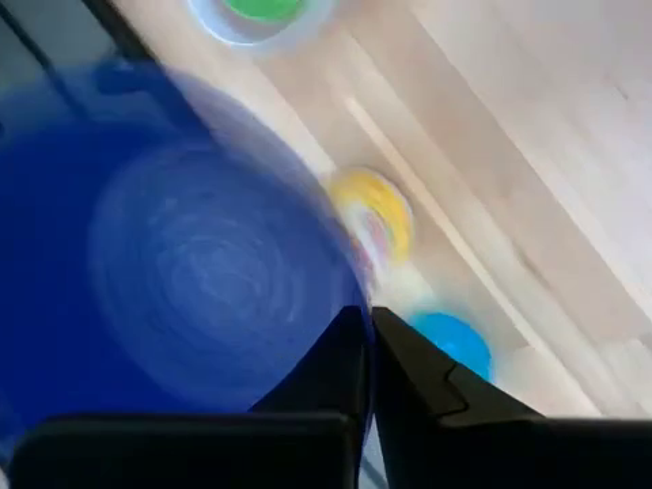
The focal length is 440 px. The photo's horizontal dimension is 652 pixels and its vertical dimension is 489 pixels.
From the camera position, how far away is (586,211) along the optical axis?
337 mm

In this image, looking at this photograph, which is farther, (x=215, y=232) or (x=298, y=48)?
(x=298, y=48)

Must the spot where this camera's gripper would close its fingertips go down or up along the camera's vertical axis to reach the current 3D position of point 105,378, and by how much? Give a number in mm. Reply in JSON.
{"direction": "down", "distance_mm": 24}

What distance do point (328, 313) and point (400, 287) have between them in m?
0.33

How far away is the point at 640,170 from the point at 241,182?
0.31 metres

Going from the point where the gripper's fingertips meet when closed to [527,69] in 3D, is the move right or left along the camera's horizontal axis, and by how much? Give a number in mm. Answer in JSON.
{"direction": "right", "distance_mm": 138}

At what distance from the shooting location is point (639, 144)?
304 mm

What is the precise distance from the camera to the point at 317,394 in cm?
6.3

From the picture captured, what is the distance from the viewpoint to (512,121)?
1.111 feet

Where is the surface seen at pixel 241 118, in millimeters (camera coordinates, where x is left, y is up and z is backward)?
(91, 134, -469)

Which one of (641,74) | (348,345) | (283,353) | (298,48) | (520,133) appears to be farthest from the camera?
(298,48)

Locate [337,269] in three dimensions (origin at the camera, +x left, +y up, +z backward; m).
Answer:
(-0.003, -0.008, -0.131)

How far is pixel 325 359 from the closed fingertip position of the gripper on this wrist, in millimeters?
35

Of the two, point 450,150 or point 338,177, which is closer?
point 450,150

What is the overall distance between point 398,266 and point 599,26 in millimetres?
250

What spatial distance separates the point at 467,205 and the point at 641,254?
0.13 m

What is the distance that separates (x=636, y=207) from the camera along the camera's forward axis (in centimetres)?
32.0

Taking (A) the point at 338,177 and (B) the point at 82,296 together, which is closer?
(B) the point at 82,296

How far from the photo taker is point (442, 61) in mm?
347

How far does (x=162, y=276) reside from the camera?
146 millimetres

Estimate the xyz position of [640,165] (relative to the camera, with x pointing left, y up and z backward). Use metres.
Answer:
(-0.221, 0.056, -0.309)

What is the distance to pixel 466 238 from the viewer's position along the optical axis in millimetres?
395

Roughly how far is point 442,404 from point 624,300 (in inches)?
14.29

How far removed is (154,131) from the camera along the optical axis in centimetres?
12.1

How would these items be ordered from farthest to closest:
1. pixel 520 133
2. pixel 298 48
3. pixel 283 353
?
pixel 298 48, pixel 520 133, pixel 283 353

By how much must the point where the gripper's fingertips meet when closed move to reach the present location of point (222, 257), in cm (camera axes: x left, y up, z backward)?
(4.2, 1.6, -3.1)

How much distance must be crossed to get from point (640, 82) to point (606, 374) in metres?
0.24
